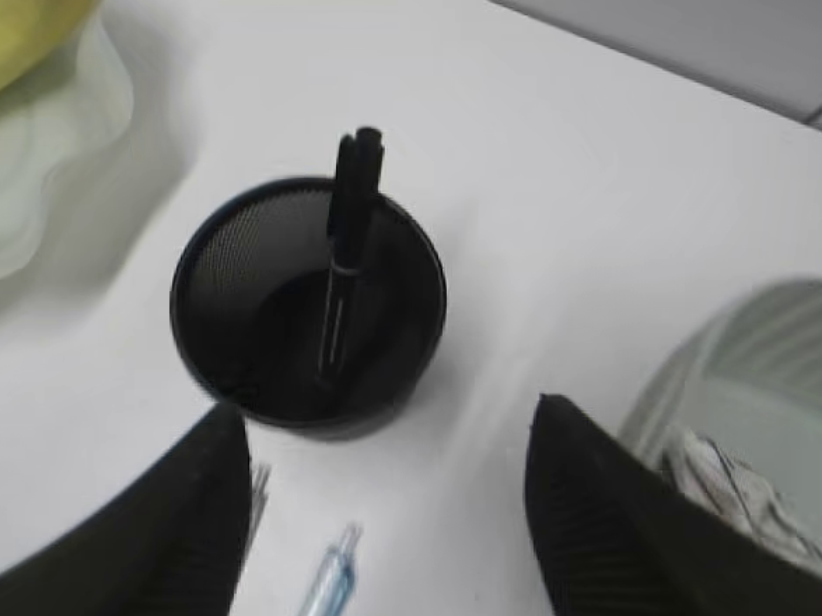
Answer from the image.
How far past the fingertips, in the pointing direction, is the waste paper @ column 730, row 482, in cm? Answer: about 11.0 cm
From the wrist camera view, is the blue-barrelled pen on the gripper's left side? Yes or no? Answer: yes
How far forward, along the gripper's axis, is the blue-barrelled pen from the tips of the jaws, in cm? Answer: about 10.8 cm
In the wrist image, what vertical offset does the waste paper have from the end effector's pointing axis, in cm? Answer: 9.5 cm down
